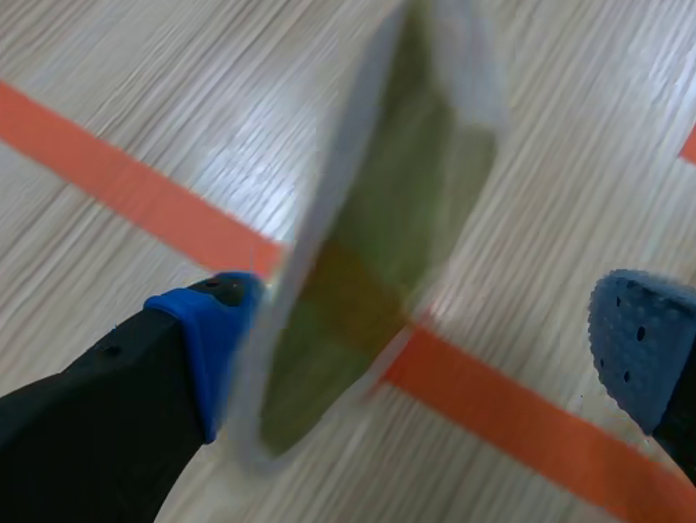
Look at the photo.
<question>Camera-wise, the surface at <686, 423> or the surface at <289, 70>, which is closer? Reply in plain English.</question>
<answer>The surface at <686, 423> sits closer.</answer>
<question>Camera-wise, the surface at <607, 79> or the surface at <637, 340>, which is closer? Reply in plain English.</question>
<answer>The surface at <637, 340> sits closer.</answer>
<question>Camera-wise, the surface at <634, 382> or the surface at <271, 279>, which is closer? Reply in plain English.</question>
<answer>The surface at <634, 382> sits closer.</answer>
<question>Quick check: how far is the surface at <289, 70> from the surface at <393, 501>? Reply in plain English.</question>
<answer>6 in</answer>
